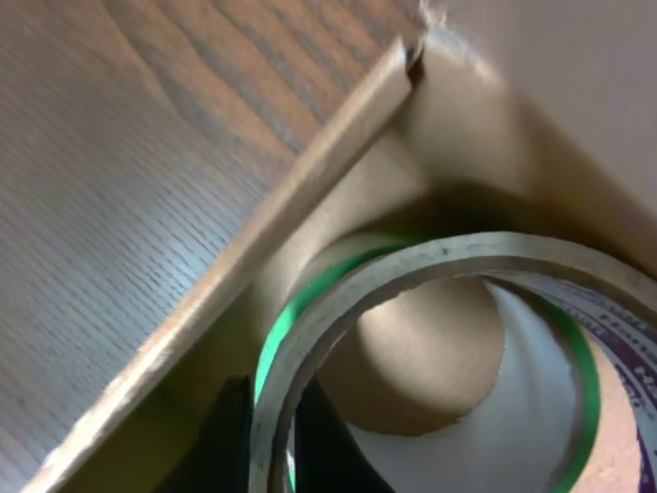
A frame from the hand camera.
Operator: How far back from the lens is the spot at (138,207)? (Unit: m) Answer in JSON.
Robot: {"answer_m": 0.171}
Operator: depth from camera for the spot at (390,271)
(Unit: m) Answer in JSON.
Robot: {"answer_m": 0.097}
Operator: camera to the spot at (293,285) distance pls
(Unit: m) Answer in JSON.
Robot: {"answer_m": 0.171}
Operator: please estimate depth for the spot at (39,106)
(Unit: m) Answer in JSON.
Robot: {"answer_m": 0.166}
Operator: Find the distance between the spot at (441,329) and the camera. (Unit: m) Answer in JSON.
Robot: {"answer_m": 0.173}
